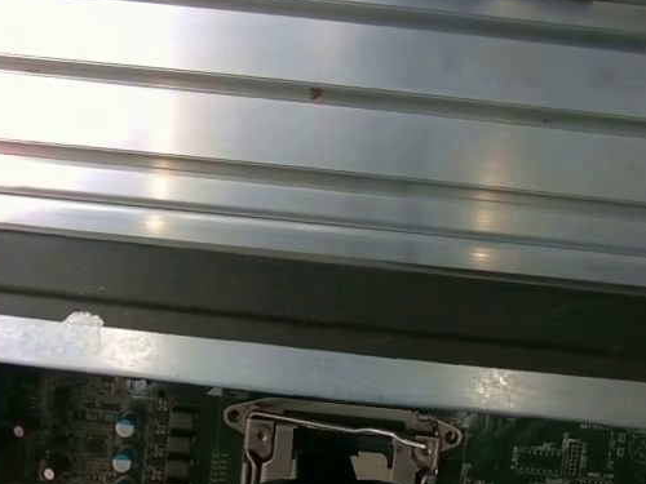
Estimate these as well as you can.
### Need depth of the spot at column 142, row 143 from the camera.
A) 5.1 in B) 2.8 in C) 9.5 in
C)

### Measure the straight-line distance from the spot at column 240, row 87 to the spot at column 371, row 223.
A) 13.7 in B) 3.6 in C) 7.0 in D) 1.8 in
B)

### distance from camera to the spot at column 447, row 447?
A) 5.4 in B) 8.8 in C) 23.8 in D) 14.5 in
B)

